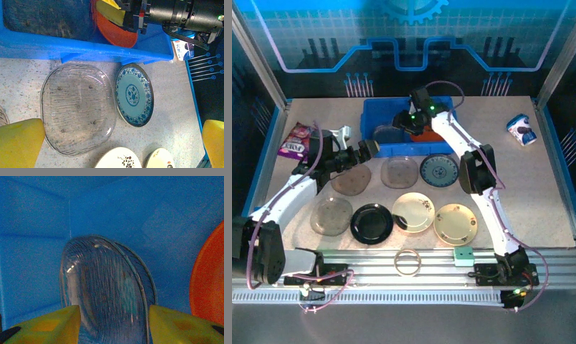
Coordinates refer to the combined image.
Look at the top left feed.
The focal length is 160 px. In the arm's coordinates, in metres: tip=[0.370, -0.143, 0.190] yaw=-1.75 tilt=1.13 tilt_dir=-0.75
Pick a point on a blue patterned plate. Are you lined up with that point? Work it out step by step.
Blue patterned plate: at (133, 94)
Going straight down, the gripper lands at: (19, 131)
Gap right in the image ~ 0.234 m
Gap up in the image ~ 0.091 m
Image right, in the arm's axes = (cos(yaw), sin(yaw)) = (cos(-1.75), sin(-1.75)) = (-0.178, -0.984)
Image up, in the arm's axes = (-sin(yaw), cos(yaw)) = (0.984, -0.178)
Move = gap right * image right + gap up * image up = 0.234 * (-0.178, -0.984) + 0.091 * (0.984, -0.178) = (0.048, -0.246) m
Target = tip + move = (0.370, -0.143) + (0.048, -0.246) = (0.418, -0.389) m
Distance to move = sqrt(0.048**2 + (-0.246)**2) = 0.251 m
Lined up (within 0.02 m)? 0.251 >= 0.02, so no
